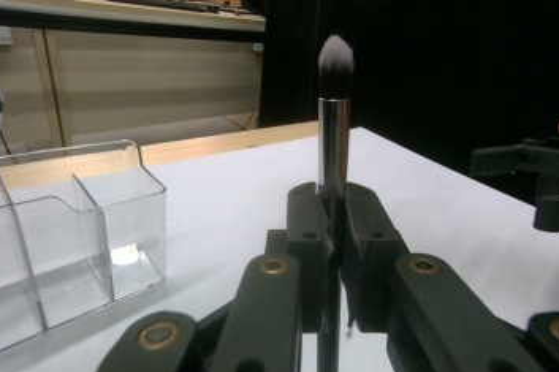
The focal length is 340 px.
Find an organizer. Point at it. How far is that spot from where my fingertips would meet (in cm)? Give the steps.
Where the fingertips would meet: pixel (325, 212), depth ≈ 11.4 cm
Organizer: pixel (68, 241), depth ≈ 20.3 cm
Ahead = object depth - fingertip depth = 20.3 - 11.4 = 8.9 cm
Right of the fingertips ≈ -14.5 cm
Down from the fingertips ≈ 2.3 cm
Total distance = √(ahead² + right² + down²) = √(8.9² + (-14.5)² + 2.3²) = 17.2 cm
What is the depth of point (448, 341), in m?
0.049
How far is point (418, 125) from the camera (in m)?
1.252
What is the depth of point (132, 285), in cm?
25.4
